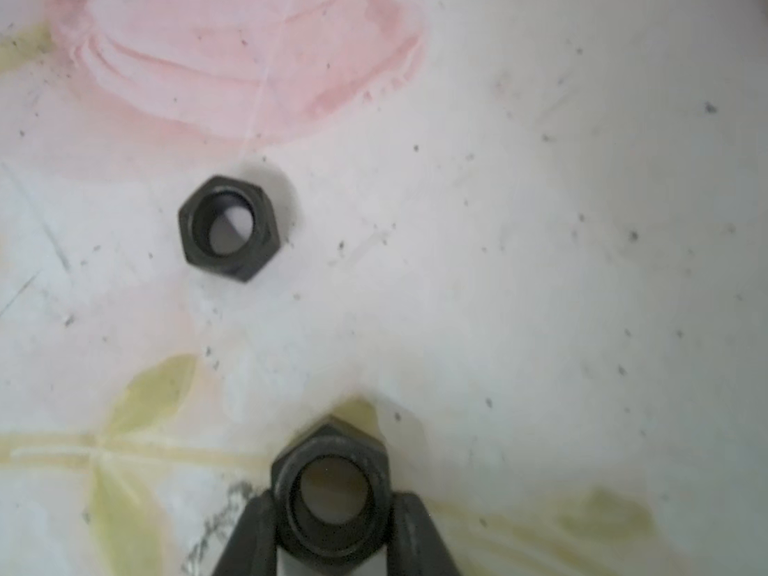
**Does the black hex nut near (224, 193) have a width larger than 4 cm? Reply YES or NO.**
NO

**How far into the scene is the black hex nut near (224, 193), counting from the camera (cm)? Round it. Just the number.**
11

